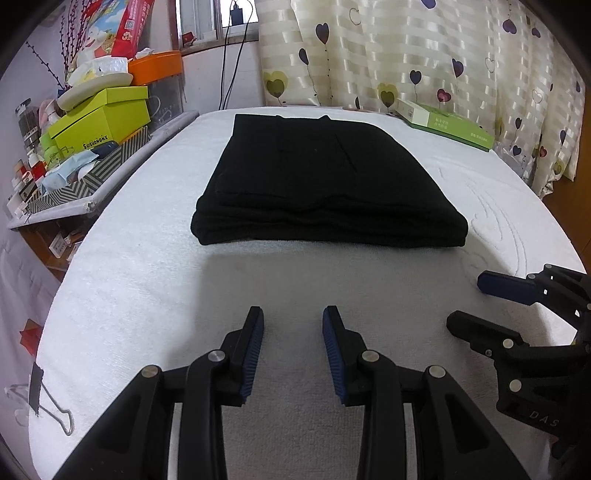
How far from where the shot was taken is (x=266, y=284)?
141 millimetres

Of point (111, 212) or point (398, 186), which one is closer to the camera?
point (398, 186)

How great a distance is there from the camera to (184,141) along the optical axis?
0.31 meters

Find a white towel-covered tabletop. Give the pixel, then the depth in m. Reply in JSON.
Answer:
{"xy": [148, 281], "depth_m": 0.141}

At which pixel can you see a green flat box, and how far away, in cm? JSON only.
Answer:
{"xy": [443, 126], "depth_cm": 35.3}

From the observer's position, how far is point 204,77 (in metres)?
0.48

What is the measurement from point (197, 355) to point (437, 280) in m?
0.17

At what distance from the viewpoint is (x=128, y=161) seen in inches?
13.03

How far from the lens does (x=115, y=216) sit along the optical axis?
193 mm

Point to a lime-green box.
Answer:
(103, 115)

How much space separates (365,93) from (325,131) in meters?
0.42

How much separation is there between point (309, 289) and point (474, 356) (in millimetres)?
121

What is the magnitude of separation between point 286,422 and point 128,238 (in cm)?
19.4

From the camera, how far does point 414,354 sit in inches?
4.23

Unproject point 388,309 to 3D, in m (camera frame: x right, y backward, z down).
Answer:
(0.059, -0.128, 0.034)

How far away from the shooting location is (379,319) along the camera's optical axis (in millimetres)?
123

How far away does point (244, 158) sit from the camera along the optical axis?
0.605ft

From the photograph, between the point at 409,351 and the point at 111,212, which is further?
the point at 111,212

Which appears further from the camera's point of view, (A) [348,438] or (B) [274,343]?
(B) [274,343]

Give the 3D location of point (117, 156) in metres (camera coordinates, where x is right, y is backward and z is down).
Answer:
(-0.324, -0.300, -0.181)
